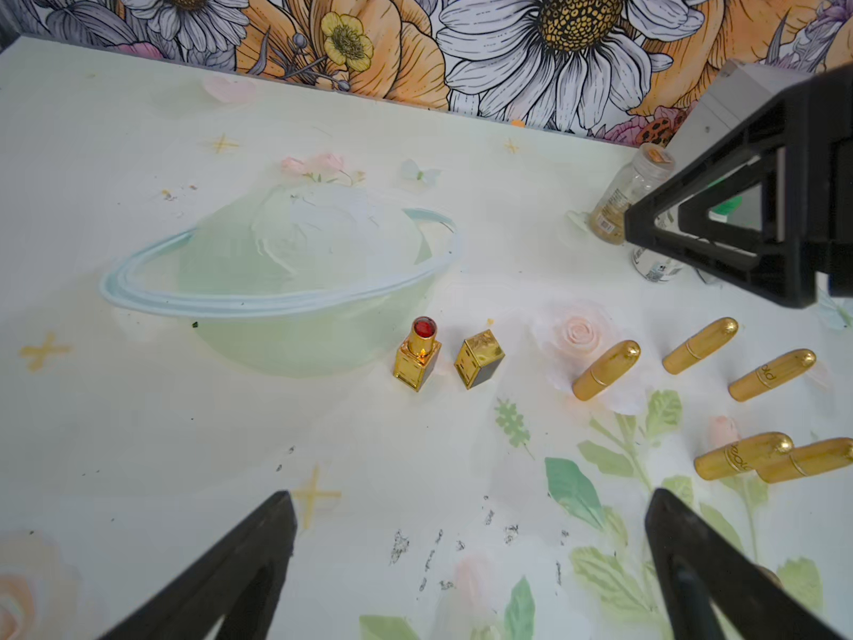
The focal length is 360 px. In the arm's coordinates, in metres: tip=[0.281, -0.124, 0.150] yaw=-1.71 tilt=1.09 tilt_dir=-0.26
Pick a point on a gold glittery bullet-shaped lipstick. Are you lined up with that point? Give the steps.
Gold glittery bullet-shaped lipstick: at (790, 365)
Where the gripper would land if lowered straight down: (418, 546)
Error right in the image ≈ 0.292 m
Error up in the image ≈ 0.120 m
Image right, in the arm's axes = (cos(yaw), sin(yaw)) = (cos(-1.71), sin(-1.71)) = (-0.139, -0.990)
Image up, in the arm's axes = (-sin(yaw), cos(yaw)) = (0.990, -0.139)
Move = error right × image right + error up × image up = 0.292 × (-0.139, -0.990) + 0.120 × (0.990, -0.139) = (0.078, -0.306) m
New position = tip + move = (0.281, -0.124) + (0.078, -0.306) = (0.359, -0.430) m
Length of the move = √(0.078² + (-0.306)²) = 0.316 m
Lined up (within 0.02 m)? 0.316 ≥ 0.02, so no
